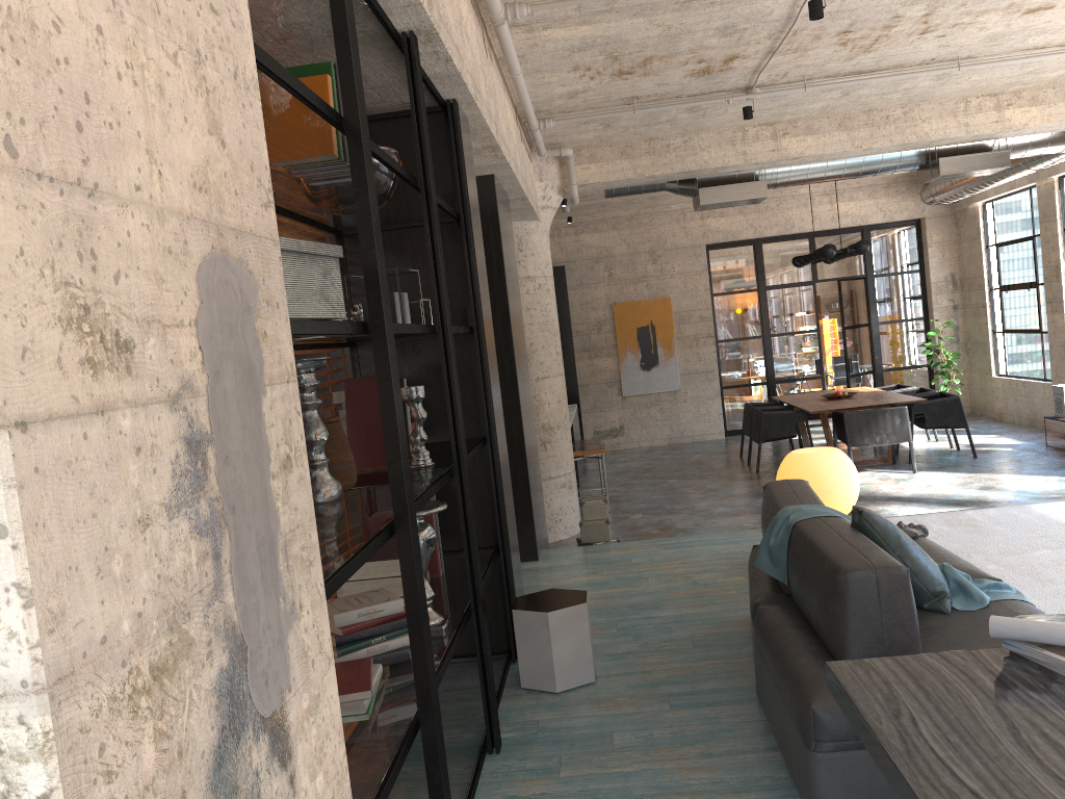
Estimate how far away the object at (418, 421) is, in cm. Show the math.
Endpoints: (405, 379), (416, 469)
Actual size ≈ 34.1 cm
Apparent size = sqrt((416 - 405)^2 + (469 - 379)^2) = 91 px
Focal length ≈ 920 px
Distance = focal length * actual size / apparent size = 920 * 34.1 / 91 = 344.7 cm
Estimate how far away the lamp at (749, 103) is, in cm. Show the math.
Endpoints: (750, 88), (747, 120)
Actual size ≈ 25.0 cm
Apparent size = sqrt((750 - 747)^2 + (120 - 88)^2) = 32 px
Distance = focal length * actual size / apparent size = 920 * 25.0 / 32 = 718.8 cm
